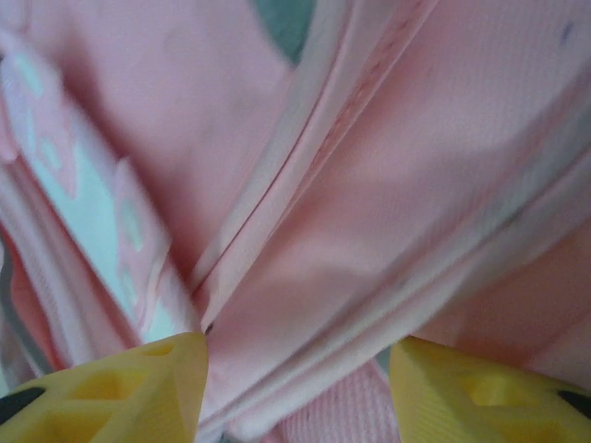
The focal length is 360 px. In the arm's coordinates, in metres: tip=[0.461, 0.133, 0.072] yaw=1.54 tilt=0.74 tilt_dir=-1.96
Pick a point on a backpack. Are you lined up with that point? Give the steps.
Backpack: at (308, 182)
Going straight down, the gripper lands at: (317, 339)
Gap right in the image ≈ -0.007 m
Gap up in the image ≈ 0.043 m
Image right, in the arm's axes = (cos(yaw), sin(yaw)) = (cos(1.54), sin(1.54)) = (0.031, 1.000)
Image up, in the arm's axes = (-sin(yaw), cos(yaw)) = (-1.000, 0.031)
Move = gap right * image right + gap up * image up = -0.007 * (0.031, 1.000) + 0.043 * (-1.000, 0.031) = (-0.043, -0.006) m
New position = tip + move = (0.461, 0.133) + (-0.043, -0.006) = (0.418, 0.127) m
Distance to move = sqrt((-0.043)^2 + (-0.006)^2) = 0.043 m
Lined up (within 0.02 m)? 0.043 >= 0.02, so no
